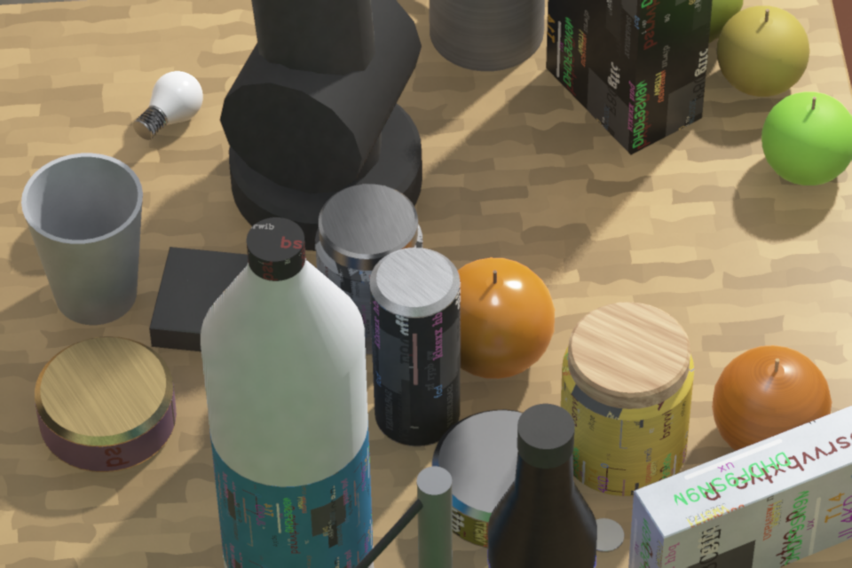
line length the coin seen at (609, 535) to the spot at (654, 392) = 0.3 feet
the spot at (390, 268) z distance from camera = 5.9 feet
sensor-to-coin seen at (609, 535) distance = 6.0 feet
estimated depth of the jar seen at (627, 397) = 5.8 feet
the cup seen at (87, 233) depth estimate = 6.4 feet
